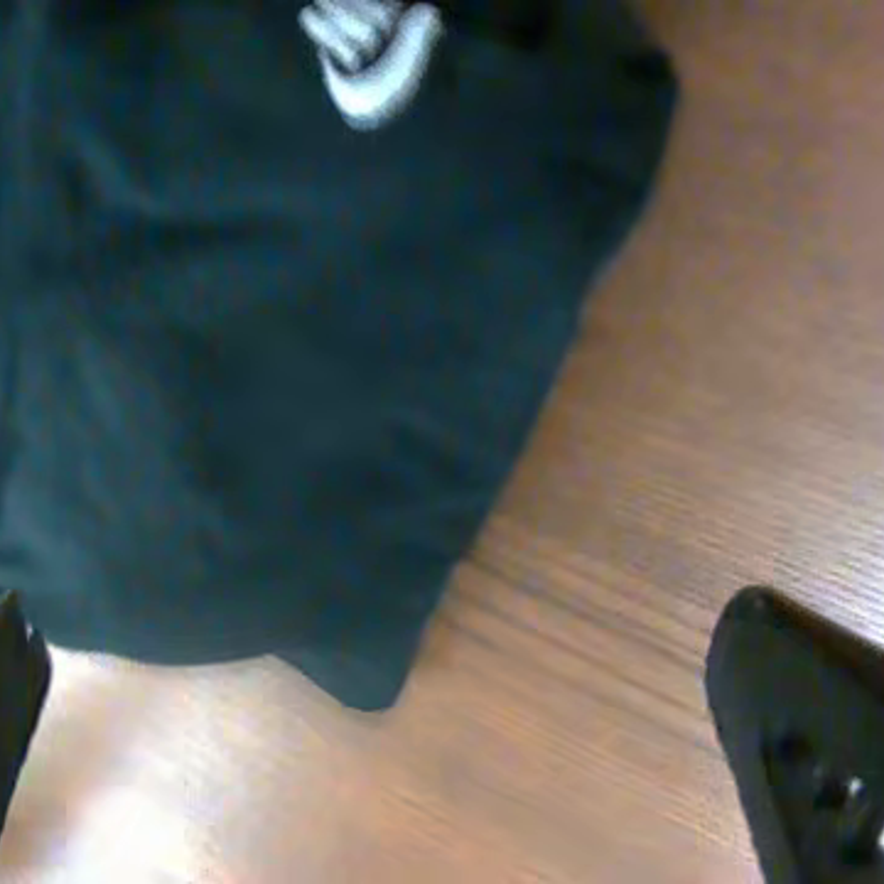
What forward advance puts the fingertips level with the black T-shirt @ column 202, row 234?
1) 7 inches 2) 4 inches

2)

